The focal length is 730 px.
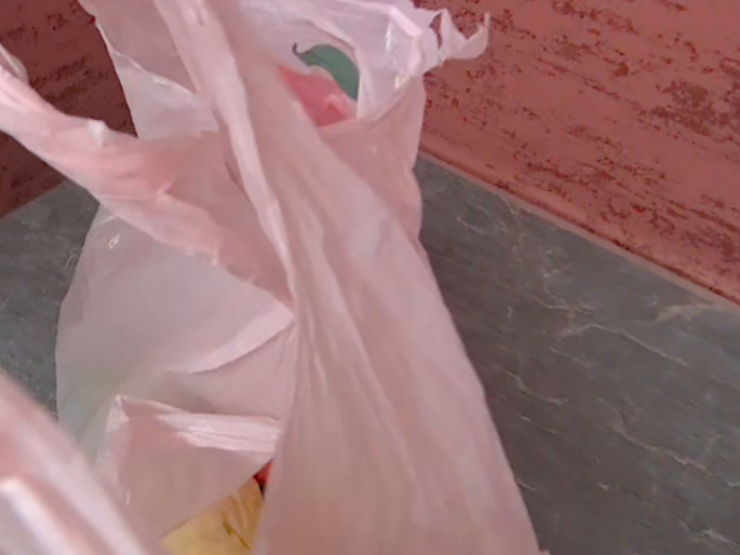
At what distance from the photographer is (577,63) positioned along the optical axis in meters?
0.555

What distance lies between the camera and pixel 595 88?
21.92 inches

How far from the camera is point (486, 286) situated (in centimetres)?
54.4

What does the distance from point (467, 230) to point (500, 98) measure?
0.105 metres

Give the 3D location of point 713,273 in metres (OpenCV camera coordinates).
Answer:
(0.234, -0.003, 0.576)

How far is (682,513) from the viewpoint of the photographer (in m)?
0.438

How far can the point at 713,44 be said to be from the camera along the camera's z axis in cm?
49.8

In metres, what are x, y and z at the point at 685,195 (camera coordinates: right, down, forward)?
(0.211, -0.054, 0.562)

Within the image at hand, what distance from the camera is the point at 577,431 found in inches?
18.38

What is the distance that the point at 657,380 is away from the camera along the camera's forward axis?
500 mm

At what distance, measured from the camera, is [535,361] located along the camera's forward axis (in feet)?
1.642

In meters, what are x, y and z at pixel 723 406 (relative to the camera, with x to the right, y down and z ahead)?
(0.205, 0.072, 0.494)

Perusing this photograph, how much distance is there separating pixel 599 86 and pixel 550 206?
0.096 meters

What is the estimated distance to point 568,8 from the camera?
0.536 m
